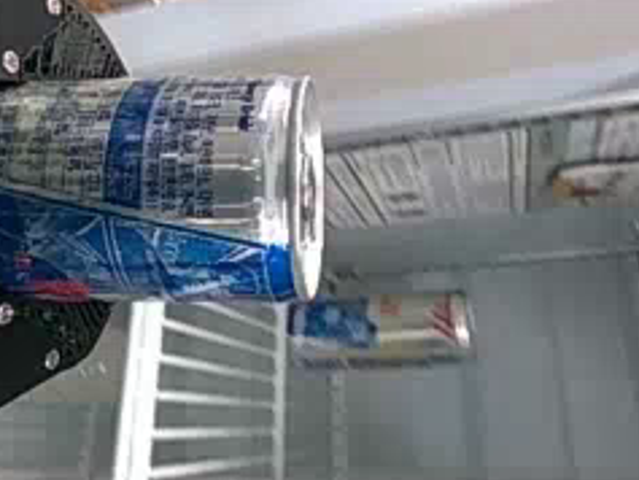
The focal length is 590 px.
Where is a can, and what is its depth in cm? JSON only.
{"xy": [84, 190], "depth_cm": 12.4}
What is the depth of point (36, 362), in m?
0.140
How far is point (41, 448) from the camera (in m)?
0.573
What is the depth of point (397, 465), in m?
0.535
